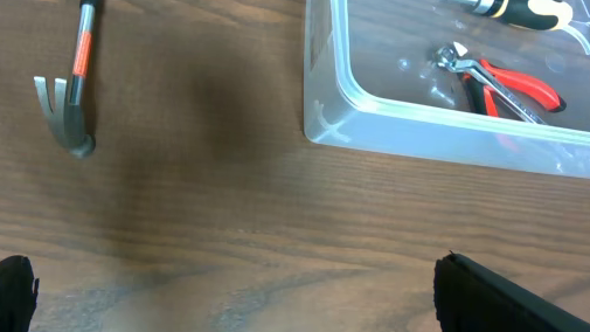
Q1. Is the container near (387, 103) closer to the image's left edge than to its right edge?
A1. no

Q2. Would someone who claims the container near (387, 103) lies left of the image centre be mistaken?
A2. yes

